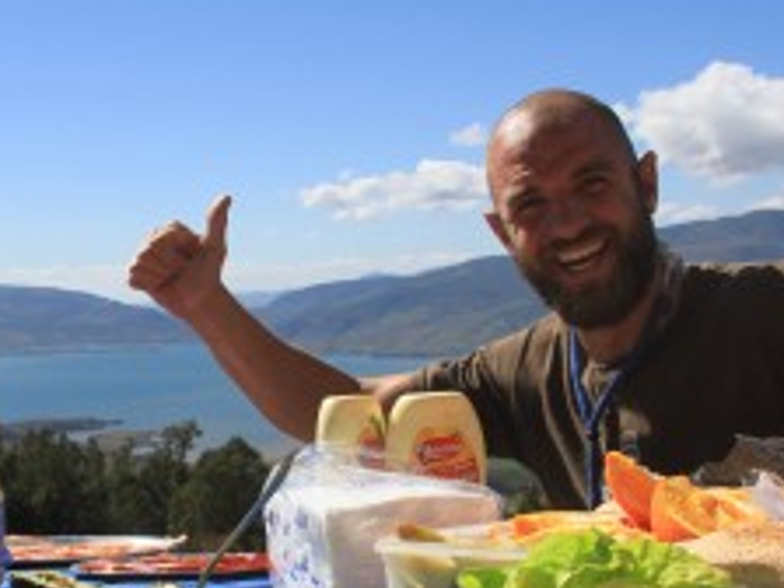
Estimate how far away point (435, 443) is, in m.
2.461
